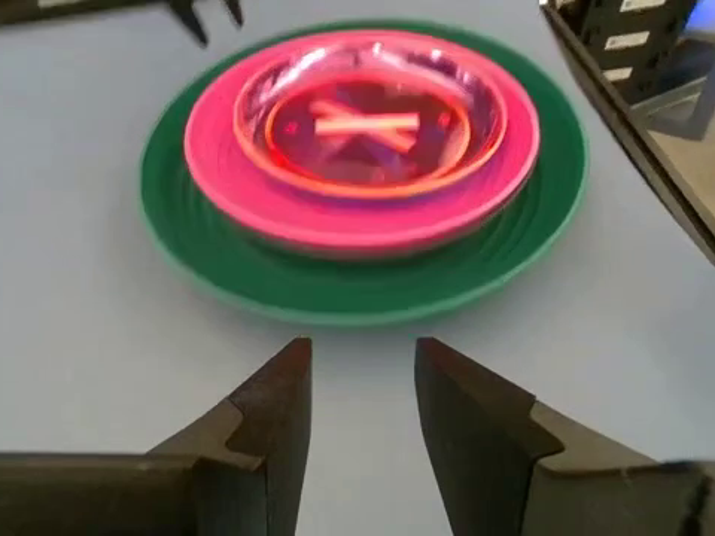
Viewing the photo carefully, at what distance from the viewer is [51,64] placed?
1.316 ft

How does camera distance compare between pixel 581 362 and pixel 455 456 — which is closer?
pixel 455 456

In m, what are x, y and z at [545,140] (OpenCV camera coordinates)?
(0.103, -0.070, 0.275)

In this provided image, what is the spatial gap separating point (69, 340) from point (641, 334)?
279 mm

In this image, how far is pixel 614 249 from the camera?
25.9 cm

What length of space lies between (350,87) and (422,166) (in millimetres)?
83

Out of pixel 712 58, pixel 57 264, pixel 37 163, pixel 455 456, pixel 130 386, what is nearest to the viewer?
pixel 455 456

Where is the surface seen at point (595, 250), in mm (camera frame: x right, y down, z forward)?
(122, -9, 259)

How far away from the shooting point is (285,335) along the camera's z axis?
0.775 feet

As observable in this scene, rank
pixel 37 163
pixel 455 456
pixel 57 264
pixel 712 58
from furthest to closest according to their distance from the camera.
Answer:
1. pixel 712 58
2. pixel 37 163
3. pixel 57 264
4. pixel 455 456

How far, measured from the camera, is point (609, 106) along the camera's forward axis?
33.5 centimetres

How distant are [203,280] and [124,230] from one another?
101mm

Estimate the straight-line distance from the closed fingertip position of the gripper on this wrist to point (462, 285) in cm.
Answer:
12.1

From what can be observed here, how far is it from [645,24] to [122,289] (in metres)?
0.594

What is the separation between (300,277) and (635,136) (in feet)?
0.770

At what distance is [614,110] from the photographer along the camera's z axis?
0.332m

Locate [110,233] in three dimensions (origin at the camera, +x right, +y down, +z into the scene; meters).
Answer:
(-0.151, -0.021, 0.282)

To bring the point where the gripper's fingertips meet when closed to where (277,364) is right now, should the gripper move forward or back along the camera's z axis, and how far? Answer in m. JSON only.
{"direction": "back", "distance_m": 0.022}

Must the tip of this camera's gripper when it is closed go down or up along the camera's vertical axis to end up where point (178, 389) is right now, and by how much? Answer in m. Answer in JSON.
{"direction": "down", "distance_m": 0.037}

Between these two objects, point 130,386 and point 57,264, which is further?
point 57,264

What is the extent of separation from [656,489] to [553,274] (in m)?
0.222

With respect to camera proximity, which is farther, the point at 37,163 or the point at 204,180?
the point at 37,163

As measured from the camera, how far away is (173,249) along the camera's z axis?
23.5cm

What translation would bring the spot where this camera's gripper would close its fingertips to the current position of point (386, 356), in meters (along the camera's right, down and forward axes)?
(0.012, 0.021, 0.118)

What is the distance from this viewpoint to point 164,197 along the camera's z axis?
0.262 metres

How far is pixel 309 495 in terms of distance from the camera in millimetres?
192

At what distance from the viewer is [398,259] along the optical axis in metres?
0.243
